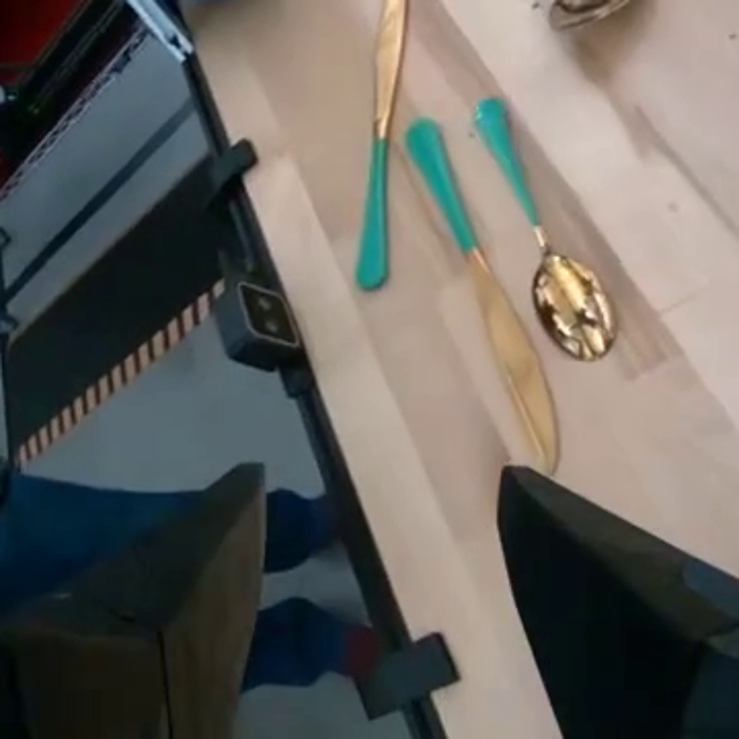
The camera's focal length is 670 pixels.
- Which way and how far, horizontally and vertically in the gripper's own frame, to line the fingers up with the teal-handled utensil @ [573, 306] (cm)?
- Right: 11.6 cm and down: 3.0 cm.
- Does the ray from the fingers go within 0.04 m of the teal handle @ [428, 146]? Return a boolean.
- False
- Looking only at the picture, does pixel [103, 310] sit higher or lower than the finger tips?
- Higher.
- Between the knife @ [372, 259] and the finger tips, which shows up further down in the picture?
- The finger tips.
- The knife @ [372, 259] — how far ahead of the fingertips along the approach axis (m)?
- 0.319 m.
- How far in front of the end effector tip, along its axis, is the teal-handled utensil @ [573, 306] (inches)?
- 9.0 in.
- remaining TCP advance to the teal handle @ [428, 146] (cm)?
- 33.5 cm.
